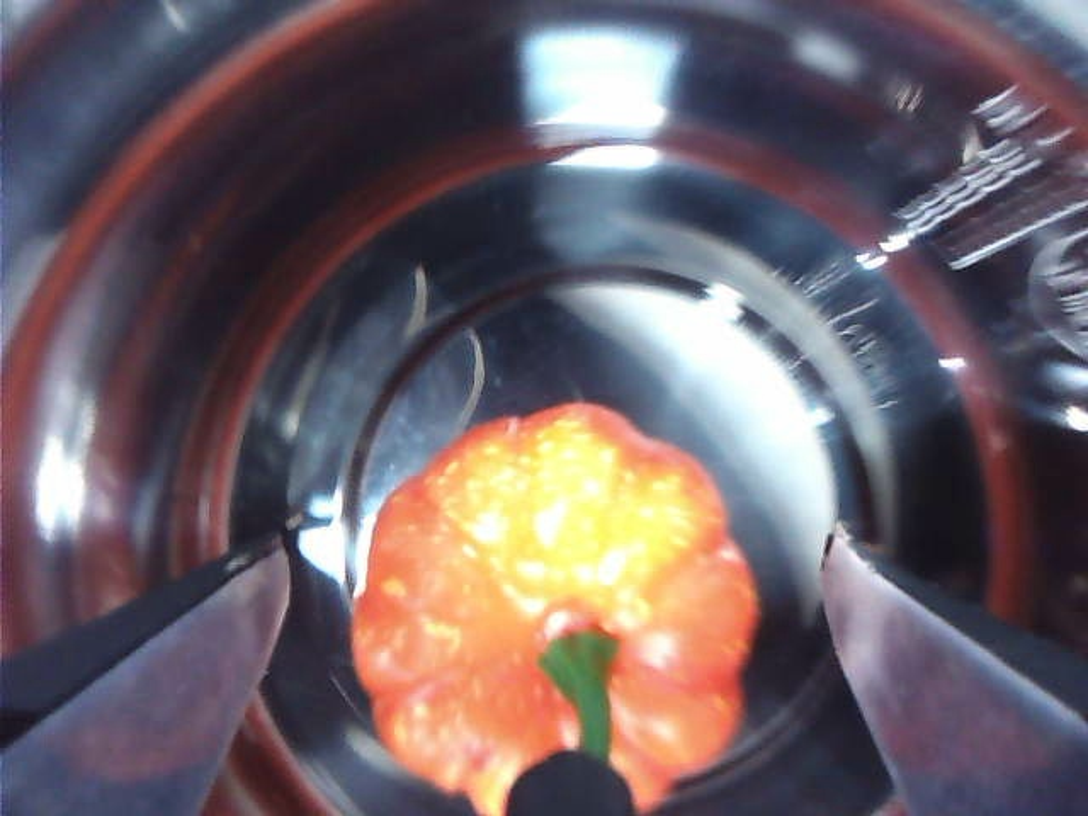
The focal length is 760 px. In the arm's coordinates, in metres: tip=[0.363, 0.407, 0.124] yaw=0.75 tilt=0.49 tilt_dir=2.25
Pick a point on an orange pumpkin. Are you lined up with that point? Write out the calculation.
Orange pumpkin: at (555, 578)
Where the gripper would land: (557, 553)
Gap right in the image ≈ -0.001 m
Gap up in the image ≈ -0.004 m
Image right, in the arm's axes = (cos(yaw), sin(yaw)) = (cos(0.75), sin(0.75)) = (0.732, 0.682)
Image up, in the arm's axes = (-sin(yaw), cos(yaw)) = (-0.682, 0.732)
Move = gap right × image right + gap up × image up = -0.001 × (0.732, 0.682) + (-0.004) × (-0.682, 0.732) = (0.002, -0.004) m
New position = tip + move = (0.363, 0.407) + (0.002, -0.004) = (0.365, 0.403) m
Distance to move = √(0.002² + (-0.004)²) = 0.004 m
Lined up (within 0.02 m)? 0.004 < 0.02, so yes
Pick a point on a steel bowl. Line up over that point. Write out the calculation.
Steel bowl: at (714, 203)
Where the gripper would land: (557, 553)
Gap right in the image ≈ 0.039 m
Gap up in the image ≈ 0.083 m
Image right, in the arm's axes = (cos(yaw), sin(yaw)) = (cos(0.75), sin(0.75)) = (0.732, 0.682)
Image up, in the arm's axes = (-sin(yaw), cos(yaw)) = (-0.682, 0.732)
Move = gap right × image right + gap up × image up = 0.039 × (0.732, 0.682) + 0.083 × (-0.682, 0.732) = (-0.028, 0.087) m
New position = tip + move = (0.363, 0.407) + (-0.028, 0.087) = (0.335, 0.494) m
Distance to move = √((-0.028)² + 0.087²) = 0.091 m
Already lined up (within 0.02 m)? 0.091 ≥ 0.02, so no
